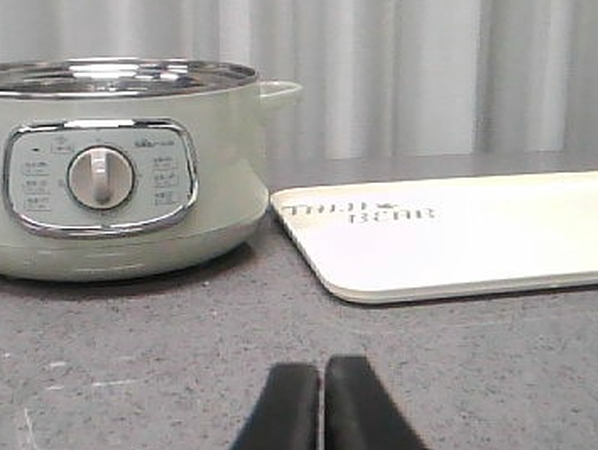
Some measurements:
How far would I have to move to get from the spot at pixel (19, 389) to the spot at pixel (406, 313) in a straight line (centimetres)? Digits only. 23.2
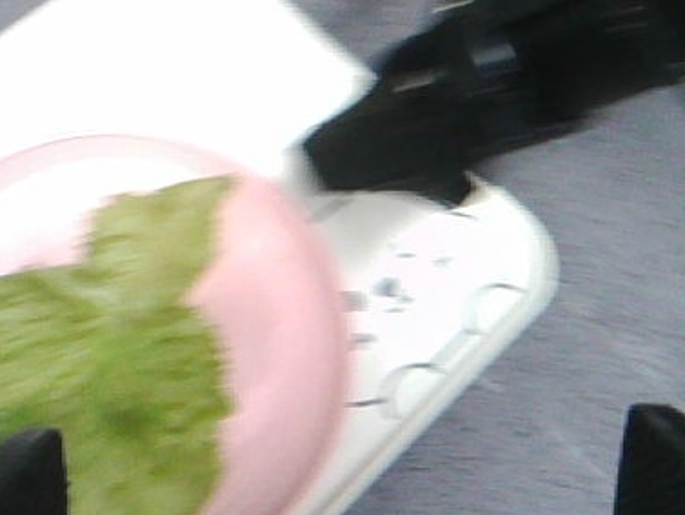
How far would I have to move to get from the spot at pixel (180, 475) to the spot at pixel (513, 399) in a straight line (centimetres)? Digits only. 14.7
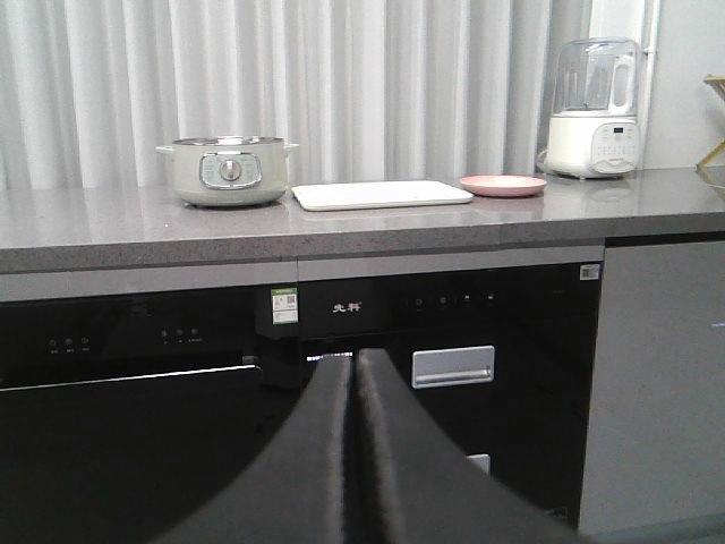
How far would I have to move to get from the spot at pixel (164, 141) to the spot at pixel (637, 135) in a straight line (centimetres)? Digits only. 126.0
